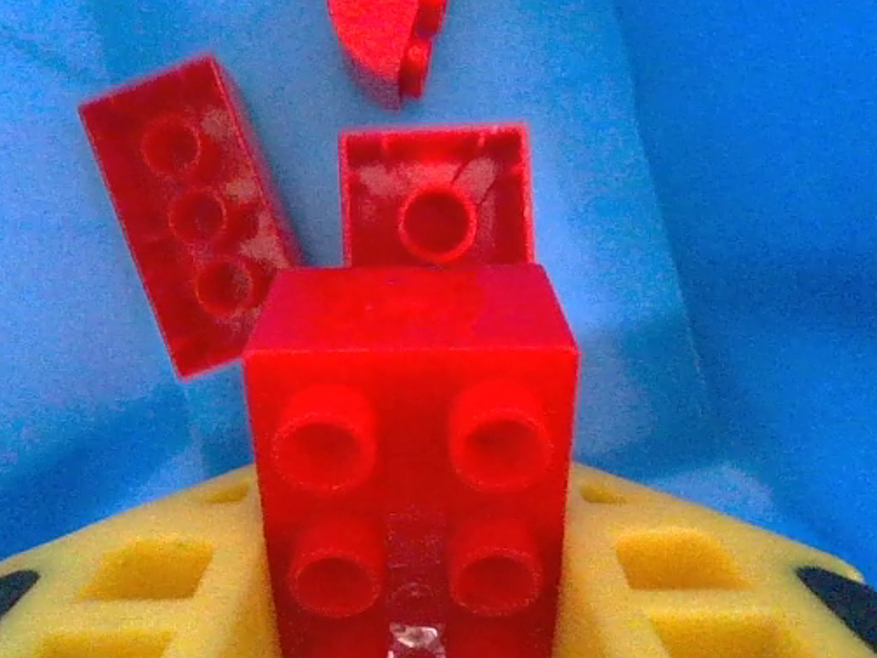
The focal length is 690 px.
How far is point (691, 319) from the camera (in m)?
0.162
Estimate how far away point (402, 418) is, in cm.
6.7
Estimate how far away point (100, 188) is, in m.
0.147
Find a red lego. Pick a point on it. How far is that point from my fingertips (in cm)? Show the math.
Where the fingertips would meet: at (411, 501), depth: about 9.3 cm
Red lego: at (206, 230), depth: about 14.7 cm
Forward = object depth - fingertip depth = 14.7 - 9.3 = 5.4 cm
Right of the fingertips: about -4.3 cm
Down from the fingertips: about -3.8 cm
Straight-line distance = sqrt(forward^2 + right^2 + down^2) = sqrt(5.4^2 + (-4.3)^2 + (-3.8)^2) = 7.9 cm
